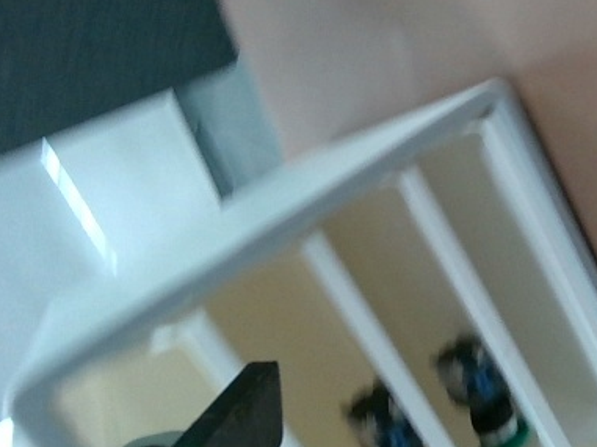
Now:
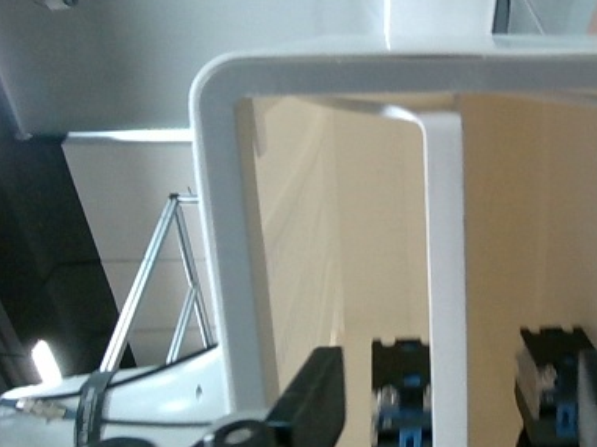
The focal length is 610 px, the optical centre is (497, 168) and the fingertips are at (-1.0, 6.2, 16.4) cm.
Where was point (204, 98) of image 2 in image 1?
[19, 414]
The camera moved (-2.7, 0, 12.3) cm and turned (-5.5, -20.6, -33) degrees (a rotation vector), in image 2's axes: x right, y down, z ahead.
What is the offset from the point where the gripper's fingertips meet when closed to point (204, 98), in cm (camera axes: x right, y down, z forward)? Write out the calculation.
Same point in image 1: (19, 414)
Lens distortion: small
Without the rotation = (19, 414) rotated by (5.5, 20.6, 33) degrees = (273, 128)
Shift in x = 273 − 204 = 69 px
Pixels from centre = 273 − 497 = -224 px
Depth = (focal length × move right − pixels from centre × move ahead) ÷ shift = (610 × (-2.7) − (-224) × 12.3) ÷ 69 = (-1647 − (-2755.2)) ÷ 69 = 1108.2 ÷ 69 = 16.1 cm
Right of the camera = (x − centre x) × depth ÷ focal length = (204 − 497) × 16.1 ÷ 610 = -7.7 cm
Down from the camera = (y − centre y) × depth ÷ focal length = (98 − 168) × 16.1 ÷ 610 = -1.8 cm
Offset = (right, down, depth) − fingertips = (-7.7, -1.8, 16.1) − (-1.0, 6.2, 16.4) = (-6.7, -8.0, -0.3) cm
Would the fingertips close on that exact spot? no
